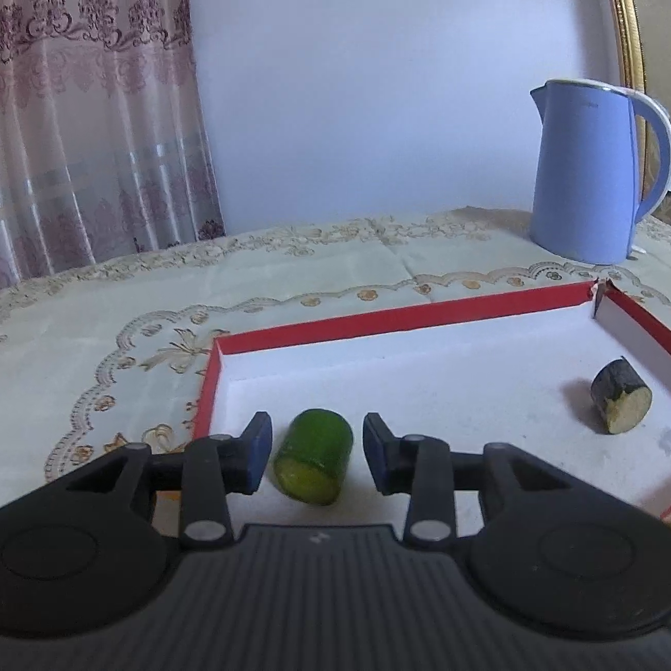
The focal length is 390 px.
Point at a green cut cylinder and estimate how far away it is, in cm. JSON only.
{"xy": [310, 462], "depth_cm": 15.7}
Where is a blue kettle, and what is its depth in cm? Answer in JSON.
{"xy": [589, 208], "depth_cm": 36.4}
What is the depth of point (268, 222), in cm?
121.1
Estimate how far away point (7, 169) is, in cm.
57.5
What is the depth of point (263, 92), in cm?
98.4
